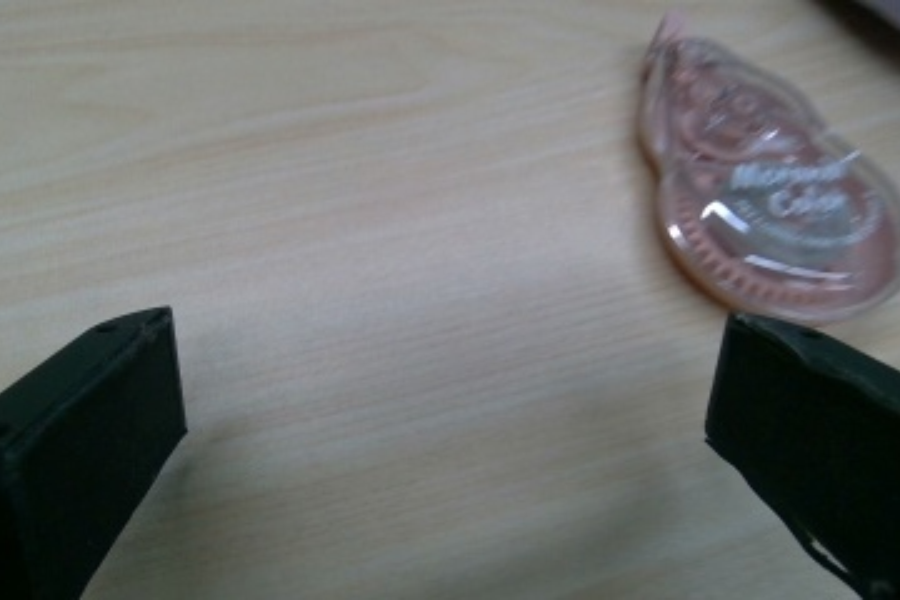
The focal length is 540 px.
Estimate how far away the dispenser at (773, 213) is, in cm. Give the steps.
Actual size ≈ 7.7 cm
Edge pixels: (641, 85), (871, 307)
Size in pixels = √((871 - 641)² + (307 - 85)²) = 320 px
Distance = focal length · actual size / size in pixels = 540 · 7.7 / 320 = 13.0 cm
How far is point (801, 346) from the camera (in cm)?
7.3
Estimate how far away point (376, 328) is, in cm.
11.9
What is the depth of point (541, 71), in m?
0.158
